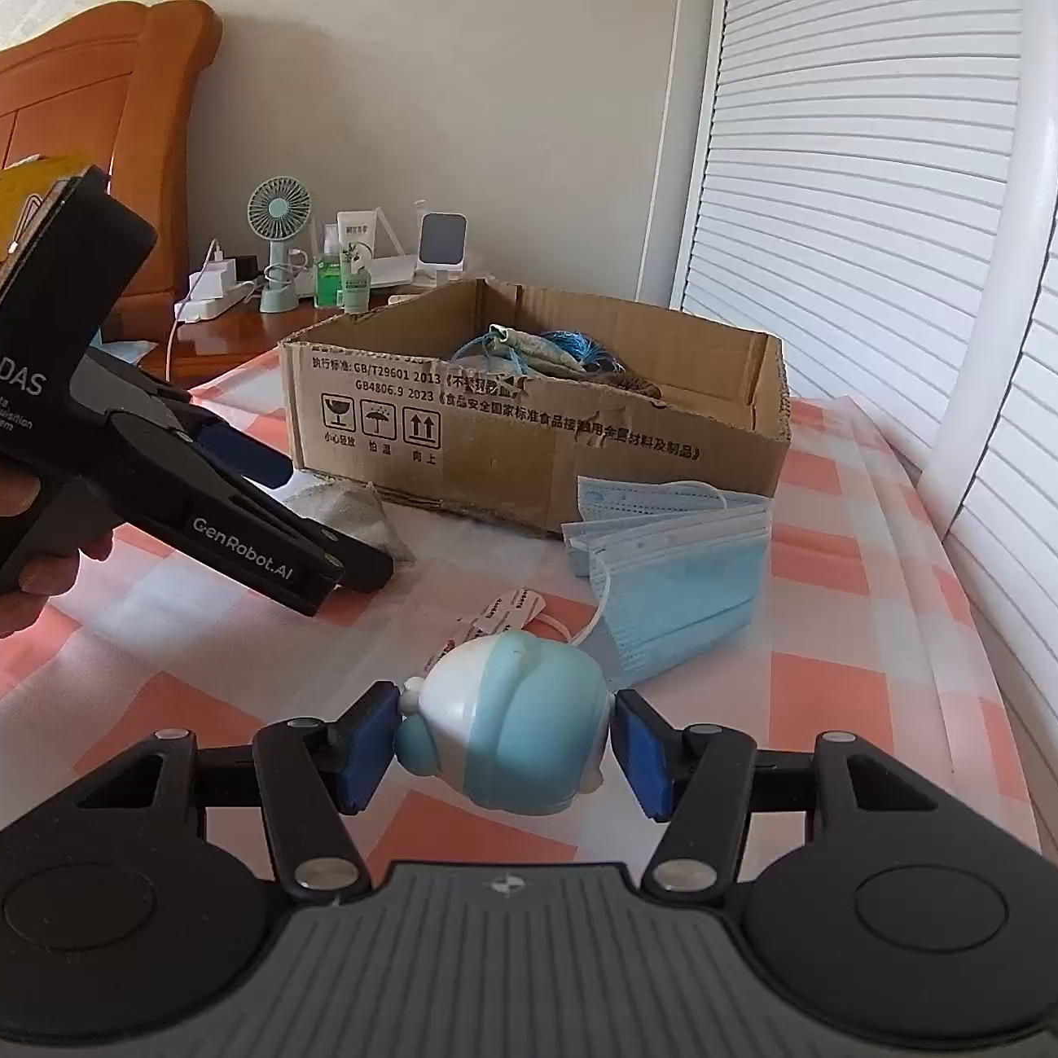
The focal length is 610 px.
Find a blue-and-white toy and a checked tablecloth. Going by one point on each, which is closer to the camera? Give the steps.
Blue-and-white toy: at (520, 725), depth ≈ 11.6 cm
Checked tablecloth: at (893, 692), depth ≈ 21.6 cm
Compare the depths: 11.6 < 21.6
Answer: blue-and-white toy
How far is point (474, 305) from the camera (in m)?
0.479
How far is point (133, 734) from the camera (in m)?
0.181
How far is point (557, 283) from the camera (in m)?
1.028
